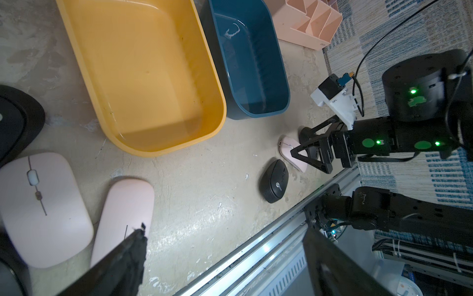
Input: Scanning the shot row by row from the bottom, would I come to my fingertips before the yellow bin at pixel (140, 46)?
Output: yes
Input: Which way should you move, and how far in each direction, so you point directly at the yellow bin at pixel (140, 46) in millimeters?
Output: 138mm to the left / 98mm up
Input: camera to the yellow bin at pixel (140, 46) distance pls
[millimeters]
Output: 258mm
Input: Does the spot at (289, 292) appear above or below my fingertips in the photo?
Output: below
